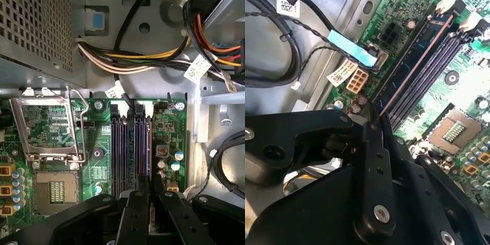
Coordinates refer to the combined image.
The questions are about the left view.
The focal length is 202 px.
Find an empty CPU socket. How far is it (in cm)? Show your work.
Pixel: (53, 189)
Opposite edges: (34, 193), (77, 193)
Apparent size = 77 - 34 = 43 px
Actual size ~ 3.9 cm
Depth = focal length * actual size / apparent size = 202 * 3.9 / 43 = 18.3 cm
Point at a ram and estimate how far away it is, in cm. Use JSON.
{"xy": [149, 145], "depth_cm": 16.1}
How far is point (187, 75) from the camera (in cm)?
15.7
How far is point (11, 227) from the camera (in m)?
0.188
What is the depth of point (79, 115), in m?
0.168
